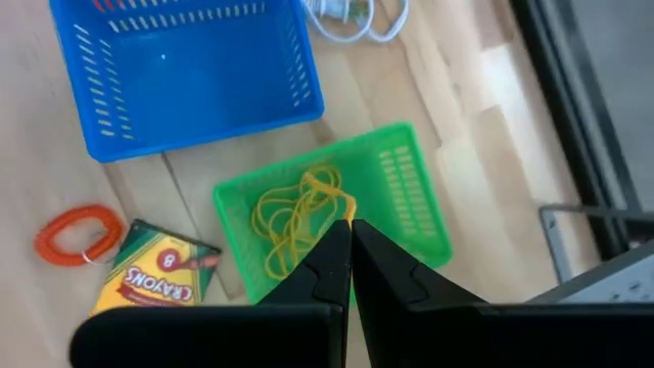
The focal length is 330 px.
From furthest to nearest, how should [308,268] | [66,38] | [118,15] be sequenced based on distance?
[118,15]
[66,38]
[308,268]

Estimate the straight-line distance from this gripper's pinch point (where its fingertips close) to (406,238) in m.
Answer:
0.196

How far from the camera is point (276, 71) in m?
0.282

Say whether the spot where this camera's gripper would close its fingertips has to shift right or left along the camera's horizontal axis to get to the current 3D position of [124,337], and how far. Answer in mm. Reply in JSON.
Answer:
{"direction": "left", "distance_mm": 33}

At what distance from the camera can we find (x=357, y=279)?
9.2 centimetres

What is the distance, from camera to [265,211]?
0.917ft

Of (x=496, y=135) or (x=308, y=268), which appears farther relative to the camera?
(x=496, y=135)

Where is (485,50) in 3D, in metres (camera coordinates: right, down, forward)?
(0.158, -0.131, 0.328)

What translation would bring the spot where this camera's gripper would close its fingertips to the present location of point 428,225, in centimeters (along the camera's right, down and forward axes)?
(7.0, 1.4, 15.3)

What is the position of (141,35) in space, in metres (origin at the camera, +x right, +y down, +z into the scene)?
(-0.144, -0.116, 0.259)

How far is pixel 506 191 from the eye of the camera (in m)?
0.333

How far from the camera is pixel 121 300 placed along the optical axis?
25.0cm

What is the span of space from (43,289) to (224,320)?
0.300m

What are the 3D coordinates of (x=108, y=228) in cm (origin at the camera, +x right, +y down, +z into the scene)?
(-16.4, 3.4, 25.2)

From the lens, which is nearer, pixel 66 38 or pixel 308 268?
pixel 308 268

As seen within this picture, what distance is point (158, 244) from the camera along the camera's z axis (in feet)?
0.842

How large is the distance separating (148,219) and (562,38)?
42.1 cm

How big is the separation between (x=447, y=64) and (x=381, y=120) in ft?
0.285

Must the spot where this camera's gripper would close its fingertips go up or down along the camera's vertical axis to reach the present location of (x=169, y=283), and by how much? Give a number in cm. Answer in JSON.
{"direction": "down", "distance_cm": 5.9}

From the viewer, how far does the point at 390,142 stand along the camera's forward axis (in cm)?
26.9

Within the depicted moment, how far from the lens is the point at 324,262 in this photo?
0.075 metres

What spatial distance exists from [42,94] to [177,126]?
0.099m

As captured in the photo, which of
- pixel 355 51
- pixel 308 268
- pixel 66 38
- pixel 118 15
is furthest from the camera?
pixel 355 51

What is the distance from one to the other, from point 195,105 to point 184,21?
0.065 metres

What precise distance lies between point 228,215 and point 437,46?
0.811 ft

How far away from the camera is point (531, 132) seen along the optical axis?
1.112 ft
